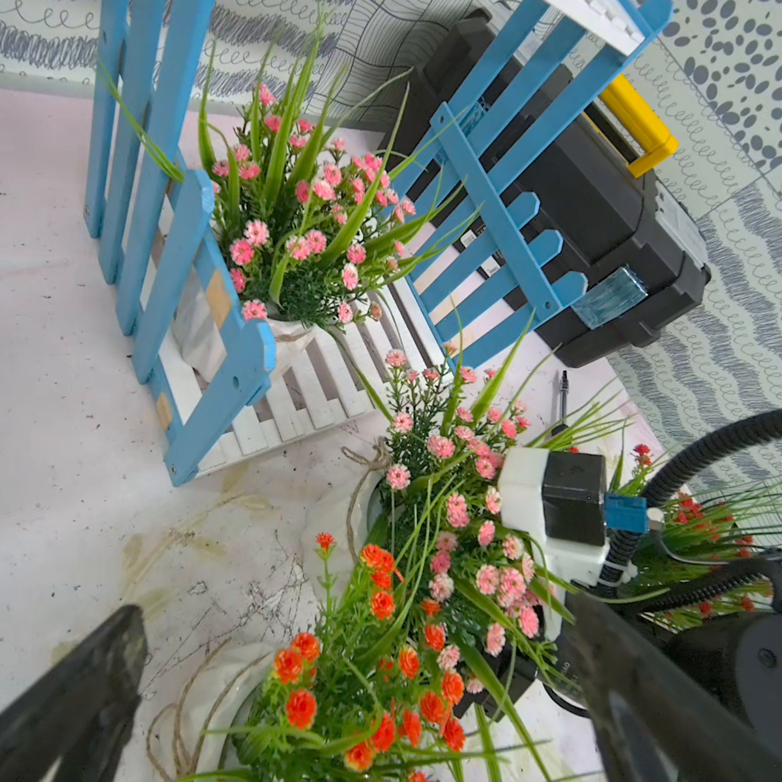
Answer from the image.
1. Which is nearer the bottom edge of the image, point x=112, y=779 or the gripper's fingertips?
point x=112, y=779
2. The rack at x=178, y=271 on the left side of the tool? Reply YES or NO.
YES
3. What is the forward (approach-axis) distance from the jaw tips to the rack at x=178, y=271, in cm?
15.7 centimetres
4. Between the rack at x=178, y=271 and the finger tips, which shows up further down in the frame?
the finger tips
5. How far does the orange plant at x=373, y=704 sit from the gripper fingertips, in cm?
7.9 centimetres
